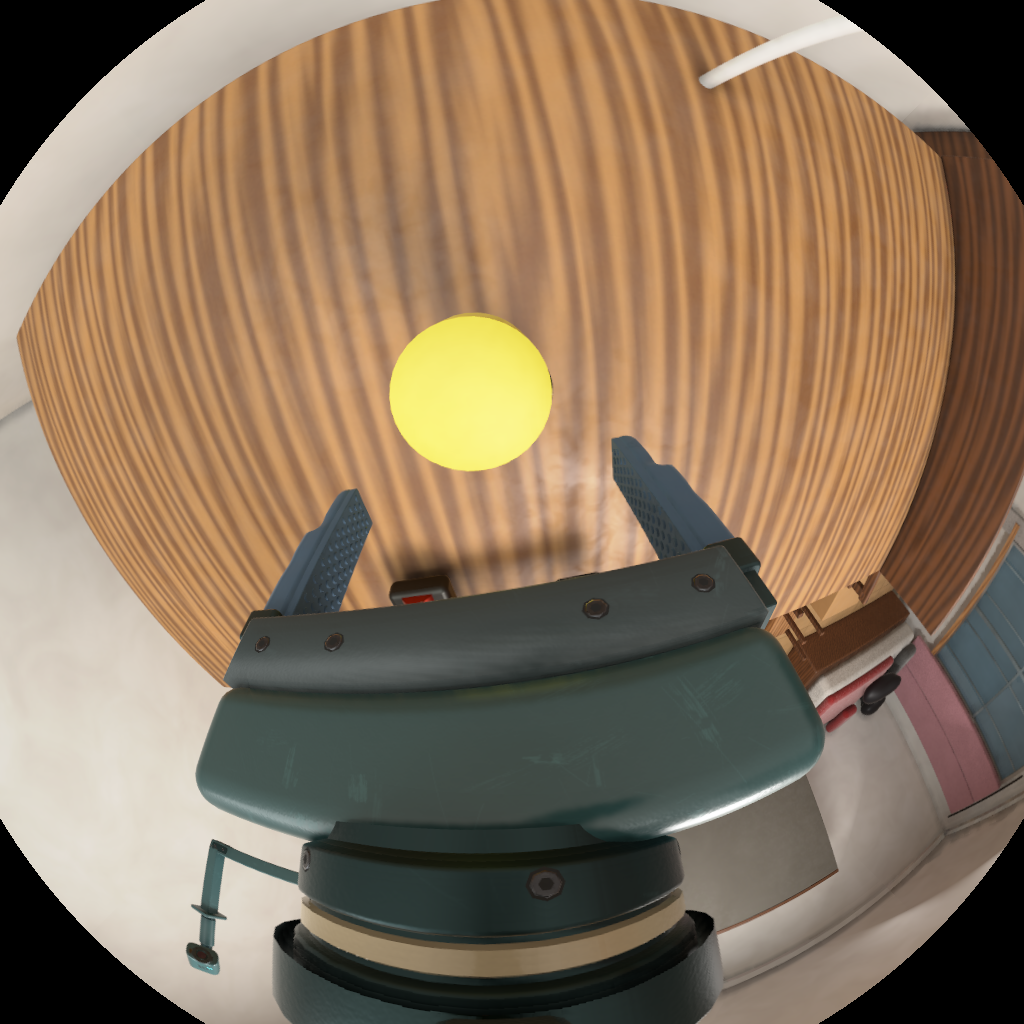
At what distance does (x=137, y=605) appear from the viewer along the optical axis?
899 mm

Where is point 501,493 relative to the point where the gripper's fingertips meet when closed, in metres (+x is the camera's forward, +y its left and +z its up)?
(0.199, -0.002, 0.005)

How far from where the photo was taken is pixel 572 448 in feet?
1.076

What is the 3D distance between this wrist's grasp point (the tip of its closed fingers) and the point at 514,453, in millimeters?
31

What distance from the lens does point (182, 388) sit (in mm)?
250

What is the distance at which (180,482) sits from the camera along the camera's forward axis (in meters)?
0.309

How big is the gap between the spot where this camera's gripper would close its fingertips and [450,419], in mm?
34

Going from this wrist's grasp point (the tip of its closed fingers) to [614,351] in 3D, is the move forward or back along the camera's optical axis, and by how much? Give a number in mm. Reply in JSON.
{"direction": "forward", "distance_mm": 126}

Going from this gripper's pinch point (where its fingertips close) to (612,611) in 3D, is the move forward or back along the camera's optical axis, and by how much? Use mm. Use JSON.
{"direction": "back", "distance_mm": 94}

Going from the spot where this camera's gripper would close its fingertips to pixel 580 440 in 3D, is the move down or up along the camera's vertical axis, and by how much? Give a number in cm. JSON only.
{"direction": "up", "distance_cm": 5.3}

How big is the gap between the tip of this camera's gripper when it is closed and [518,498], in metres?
0.204

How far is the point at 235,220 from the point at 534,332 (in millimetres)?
300

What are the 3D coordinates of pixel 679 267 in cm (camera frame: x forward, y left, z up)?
(23.4, -14.3, 20.9)

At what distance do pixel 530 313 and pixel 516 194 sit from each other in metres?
0.103

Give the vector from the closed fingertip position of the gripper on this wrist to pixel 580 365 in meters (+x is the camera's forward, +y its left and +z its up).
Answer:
(0.133, -0.070, 0.111)

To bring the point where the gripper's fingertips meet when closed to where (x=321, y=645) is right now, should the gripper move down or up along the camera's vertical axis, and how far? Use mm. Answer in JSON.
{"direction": "down", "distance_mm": 39}

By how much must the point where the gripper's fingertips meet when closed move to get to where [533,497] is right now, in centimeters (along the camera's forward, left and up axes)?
(20.4, -3.3, 0.1)

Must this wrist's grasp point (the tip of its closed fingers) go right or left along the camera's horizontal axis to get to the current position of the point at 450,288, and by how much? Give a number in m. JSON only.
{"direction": "left", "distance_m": 0.036}

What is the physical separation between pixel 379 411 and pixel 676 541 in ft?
0.911

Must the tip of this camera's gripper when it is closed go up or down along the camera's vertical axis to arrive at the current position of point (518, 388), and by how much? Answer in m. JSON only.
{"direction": "up", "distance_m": 0.041}
